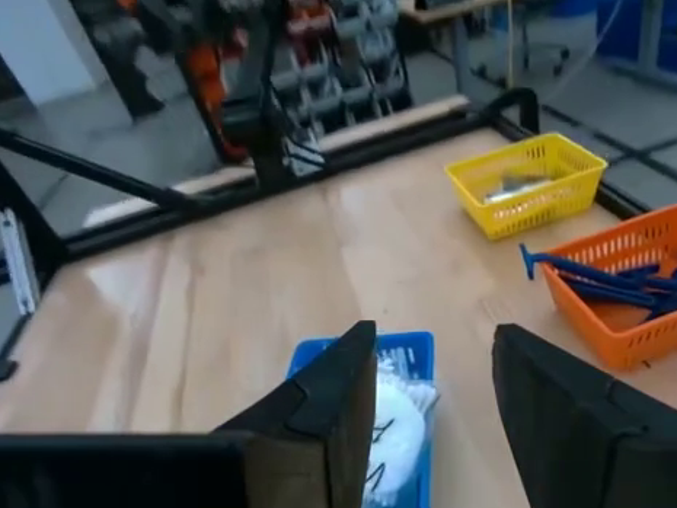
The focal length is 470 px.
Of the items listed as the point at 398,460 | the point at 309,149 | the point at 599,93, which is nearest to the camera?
the point at 398,460

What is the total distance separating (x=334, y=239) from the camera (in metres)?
0.613

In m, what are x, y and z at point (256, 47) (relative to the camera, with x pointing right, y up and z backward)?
(-0.120, 0.310, -0.720)

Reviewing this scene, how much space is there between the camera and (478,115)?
754 mm

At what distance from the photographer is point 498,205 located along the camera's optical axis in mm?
481

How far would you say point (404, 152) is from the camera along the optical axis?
0.763m

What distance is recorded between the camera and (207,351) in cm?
50.6

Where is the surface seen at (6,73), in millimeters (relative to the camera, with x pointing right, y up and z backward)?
(-2805, 1536, -4287)

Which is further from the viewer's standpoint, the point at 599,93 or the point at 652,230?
the point at 599,93

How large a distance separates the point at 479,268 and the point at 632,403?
0.438m

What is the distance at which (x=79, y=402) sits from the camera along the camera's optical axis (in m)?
0.500

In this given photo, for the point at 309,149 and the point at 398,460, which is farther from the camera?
the point at 309,149

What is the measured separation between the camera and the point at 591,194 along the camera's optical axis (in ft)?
1.626

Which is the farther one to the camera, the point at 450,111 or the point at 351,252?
the point at 450,111

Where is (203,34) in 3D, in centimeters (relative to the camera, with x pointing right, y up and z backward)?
(-13.1, 21.5, -47.4)

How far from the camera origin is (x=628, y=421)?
0.057m

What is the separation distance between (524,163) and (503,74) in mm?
3087

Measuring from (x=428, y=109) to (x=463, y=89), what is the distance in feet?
6.431

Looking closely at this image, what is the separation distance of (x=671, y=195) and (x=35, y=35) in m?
4.814

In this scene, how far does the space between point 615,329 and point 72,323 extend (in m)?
0.620

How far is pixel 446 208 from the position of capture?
1.952 feet

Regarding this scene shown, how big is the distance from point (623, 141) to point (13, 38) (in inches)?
184.65

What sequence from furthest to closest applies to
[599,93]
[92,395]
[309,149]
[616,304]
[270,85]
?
[599,93] → [309,149] → [270,85] → [92,395] → [616,304]
